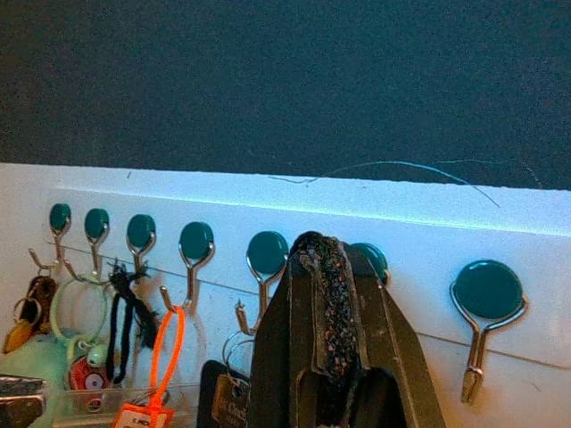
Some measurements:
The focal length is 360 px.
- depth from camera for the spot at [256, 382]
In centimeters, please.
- 7 centimeters
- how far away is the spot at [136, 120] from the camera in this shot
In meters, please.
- 0.22 meters
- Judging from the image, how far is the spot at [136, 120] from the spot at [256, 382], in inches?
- 8 inches
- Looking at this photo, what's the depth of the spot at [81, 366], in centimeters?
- 19 centimeters
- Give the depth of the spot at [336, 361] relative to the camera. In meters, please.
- 0.07 meters
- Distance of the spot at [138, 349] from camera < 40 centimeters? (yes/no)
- Yes
